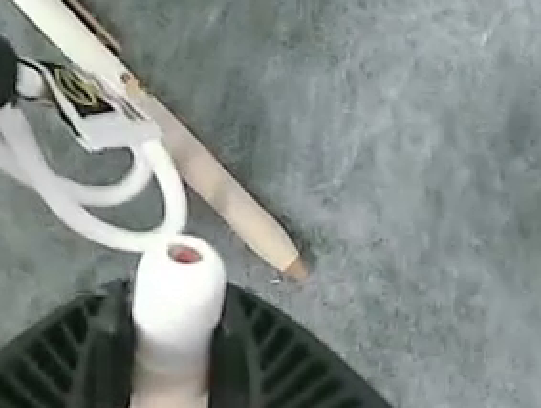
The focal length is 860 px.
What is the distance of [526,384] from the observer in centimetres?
24.7

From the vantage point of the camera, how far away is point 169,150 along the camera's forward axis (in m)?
0.25

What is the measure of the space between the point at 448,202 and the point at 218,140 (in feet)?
0.23

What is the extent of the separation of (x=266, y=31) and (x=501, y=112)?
7.2cm

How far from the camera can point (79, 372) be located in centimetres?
10.8

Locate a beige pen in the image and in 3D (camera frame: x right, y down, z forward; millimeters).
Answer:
(211, 182), at (-17, -6, 249)

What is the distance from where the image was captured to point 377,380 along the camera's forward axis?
0.821 ft

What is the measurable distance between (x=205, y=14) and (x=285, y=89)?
0.110ft

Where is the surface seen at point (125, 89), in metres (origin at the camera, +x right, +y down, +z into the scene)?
(-0.042, -0.033, 0.248)

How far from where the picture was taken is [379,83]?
25.4cm

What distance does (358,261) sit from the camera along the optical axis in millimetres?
252

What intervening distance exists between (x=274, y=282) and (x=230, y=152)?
40 mm

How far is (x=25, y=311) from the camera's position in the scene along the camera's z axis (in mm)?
256

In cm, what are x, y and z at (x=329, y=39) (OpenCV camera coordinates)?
(1.8, -4.9, 25.5)

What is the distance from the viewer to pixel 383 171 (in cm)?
25.2
